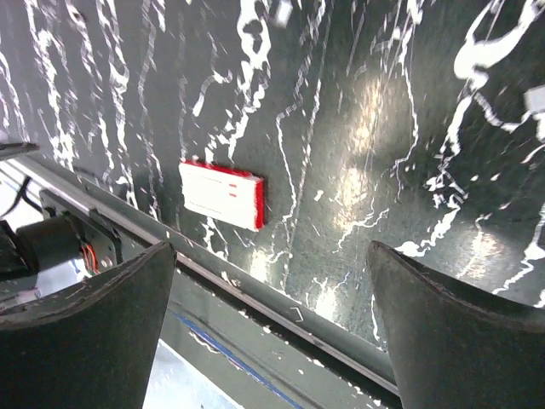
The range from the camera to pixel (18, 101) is 45.8 centimeters.
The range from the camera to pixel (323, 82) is 18.9 centimeters.
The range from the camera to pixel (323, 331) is 26.3 centimeters.
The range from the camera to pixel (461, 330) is 7.6 centimeters.
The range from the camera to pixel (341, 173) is 20.0 centimeters.
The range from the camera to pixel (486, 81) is 14.4 centimeters.
